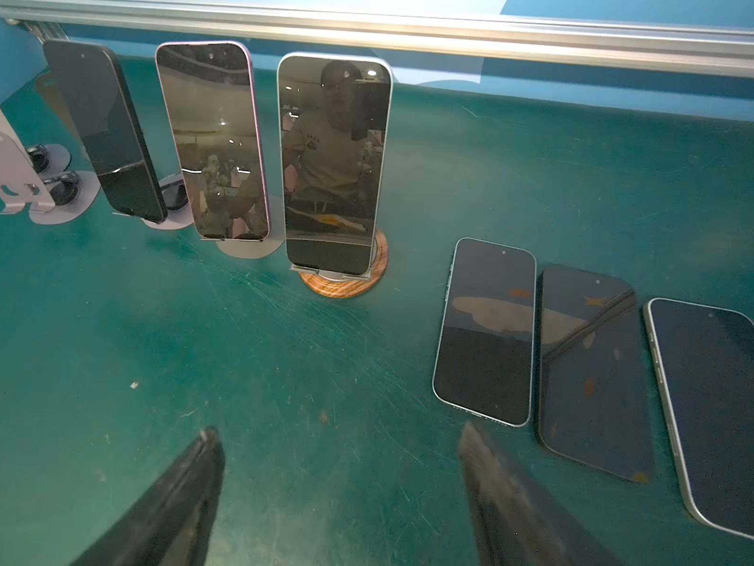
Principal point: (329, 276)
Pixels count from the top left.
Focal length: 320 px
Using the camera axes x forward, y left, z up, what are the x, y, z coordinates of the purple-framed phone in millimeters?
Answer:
(233, 95, 127)
